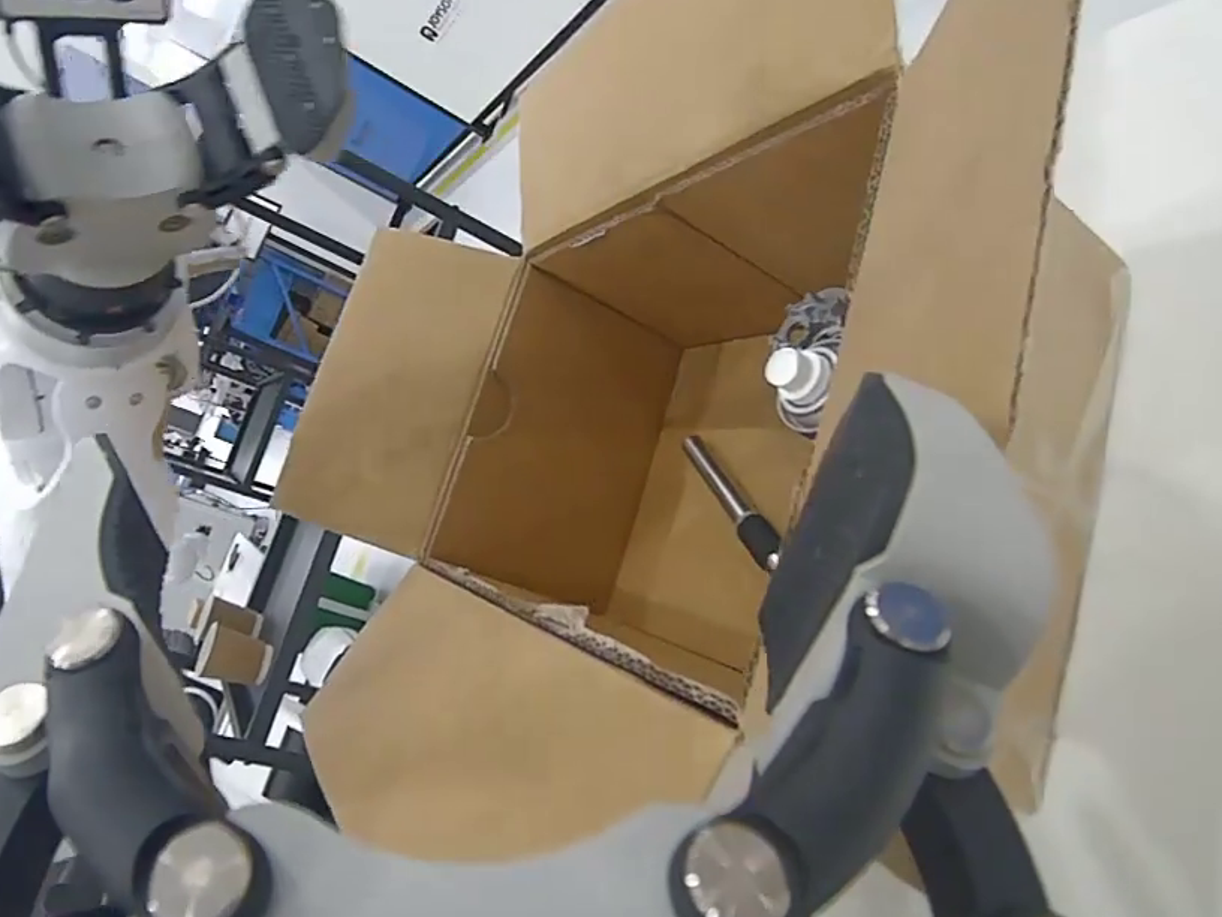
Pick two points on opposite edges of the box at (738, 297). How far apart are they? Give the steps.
Actual size ≈ 45.1 cm
Endpoints: (341, 322), (1123, 274)
Size in the image = √((1123 - 341)² + (322 - 274)²) = 783 px
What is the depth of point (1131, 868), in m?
0.232
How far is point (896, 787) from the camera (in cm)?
6.3
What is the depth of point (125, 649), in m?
0.079
